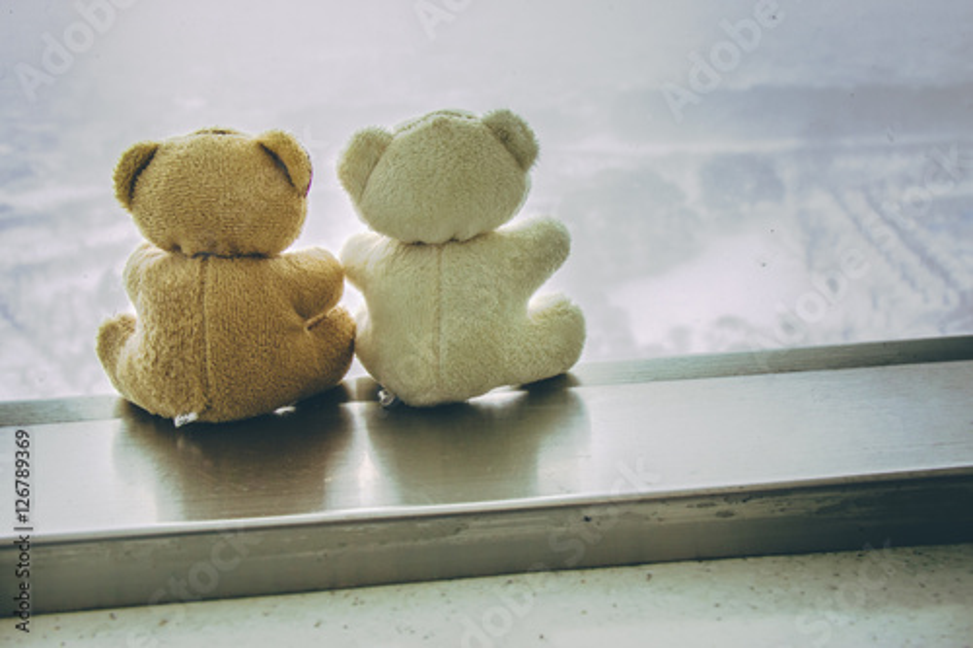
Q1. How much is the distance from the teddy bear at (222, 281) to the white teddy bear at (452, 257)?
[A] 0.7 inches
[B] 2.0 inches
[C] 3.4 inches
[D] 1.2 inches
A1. C

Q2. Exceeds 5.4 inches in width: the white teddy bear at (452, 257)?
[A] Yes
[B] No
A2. B

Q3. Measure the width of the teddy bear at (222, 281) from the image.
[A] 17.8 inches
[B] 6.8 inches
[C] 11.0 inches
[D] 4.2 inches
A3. D

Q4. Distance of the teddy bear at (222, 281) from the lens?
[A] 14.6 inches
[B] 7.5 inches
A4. A

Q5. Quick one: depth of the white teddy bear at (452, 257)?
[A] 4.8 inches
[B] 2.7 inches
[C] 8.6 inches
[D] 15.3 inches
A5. D

